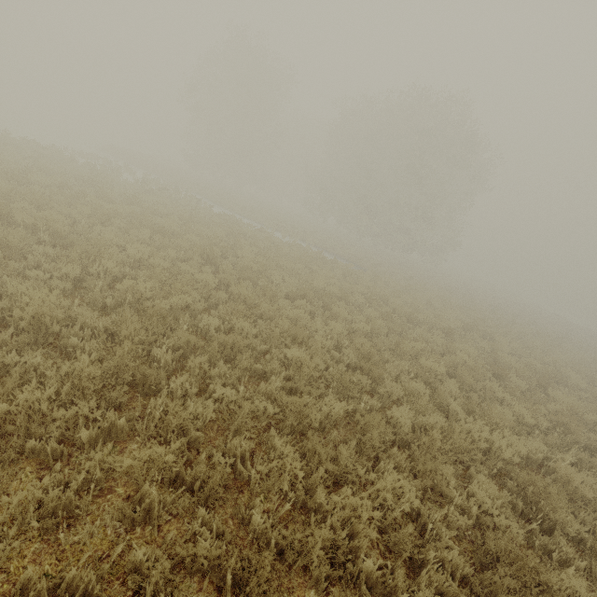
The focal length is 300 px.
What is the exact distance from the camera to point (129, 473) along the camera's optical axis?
3.35m

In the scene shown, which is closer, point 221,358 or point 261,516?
point 261,516

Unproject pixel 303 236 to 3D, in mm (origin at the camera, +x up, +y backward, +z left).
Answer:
(5221, -25125, -432)

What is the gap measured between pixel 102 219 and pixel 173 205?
23.2 ft

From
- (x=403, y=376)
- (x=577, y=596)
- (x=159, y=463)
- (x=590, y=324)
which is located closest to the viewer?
(x=159, y=463)

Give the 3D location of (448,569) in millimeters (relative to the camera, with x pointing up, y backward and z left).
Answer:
(-3051, -3361, -1686)

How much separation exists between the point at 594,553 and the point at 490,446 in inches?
74.4

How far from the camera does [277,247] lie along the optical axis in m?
14.8

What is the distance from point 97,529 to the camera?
275 centimetres

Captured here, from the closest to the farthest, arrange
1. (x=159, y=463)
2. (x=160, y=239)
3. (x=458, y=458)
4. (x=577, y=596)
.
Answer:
(x=159, y=463), (x=577, y=596), (x=458, y=458), (x=160, y=239)

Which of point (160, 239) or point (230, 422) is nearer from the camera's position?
point (230, 422)

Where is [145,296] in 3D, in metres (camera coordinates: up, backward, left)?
(0.05, -6.19, 3.18)

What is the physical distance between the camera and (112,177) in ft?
57.0

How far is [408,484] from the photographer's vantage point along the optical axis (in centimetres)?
399

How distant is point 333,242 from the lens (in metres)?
27.4

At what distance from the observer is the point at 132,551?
2.54 metres

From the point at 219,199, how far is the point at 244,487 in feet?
93.7

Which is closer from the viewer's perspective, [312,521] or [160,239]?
[312,521]

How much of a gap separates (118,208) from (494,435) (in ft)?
43.7

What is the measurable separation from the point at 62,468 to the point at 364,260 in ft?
76.5
